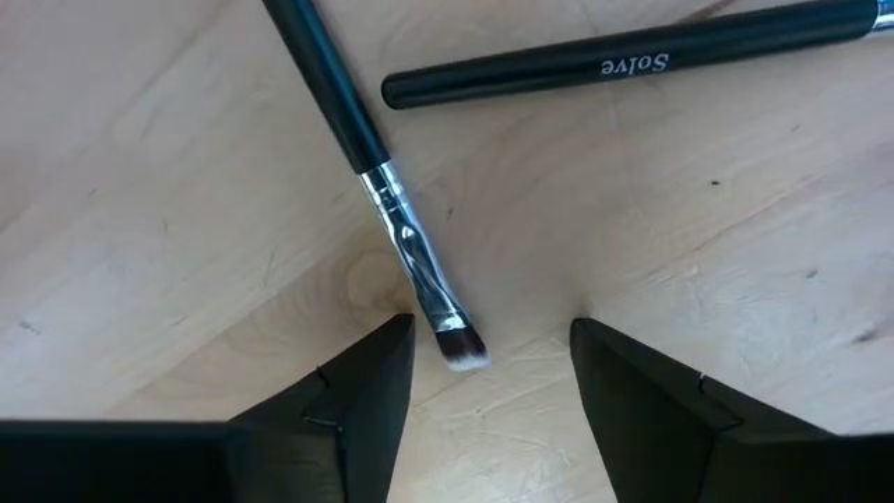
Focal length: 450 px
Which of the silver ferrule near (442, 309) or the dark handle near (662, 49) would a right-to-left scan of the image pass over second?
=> The silver ferrule.
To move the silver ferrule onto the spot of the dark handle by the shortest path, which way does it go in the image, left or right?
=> Right.
